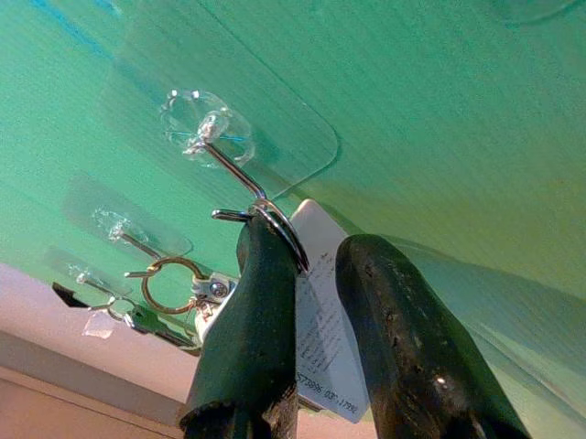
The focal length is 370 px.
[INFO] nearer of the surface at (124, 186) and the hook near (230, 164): The hook near (230, 164).
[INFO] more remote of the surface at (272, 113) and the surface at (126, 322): The surface at (126, 322).
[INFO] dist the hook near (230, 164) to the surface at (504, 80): 6.8 centimetres.
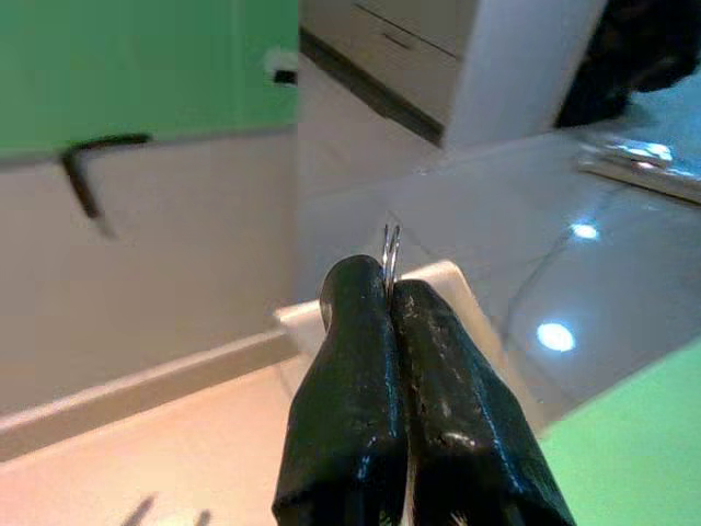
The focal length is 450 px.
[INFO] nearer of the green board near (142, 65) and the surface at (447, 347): The surface at (447, 347).
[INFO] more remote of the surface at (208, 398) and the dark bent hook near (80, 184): The surface at (208, 398).
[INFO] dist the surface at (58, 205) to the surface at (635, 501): 61.7 centimetres.
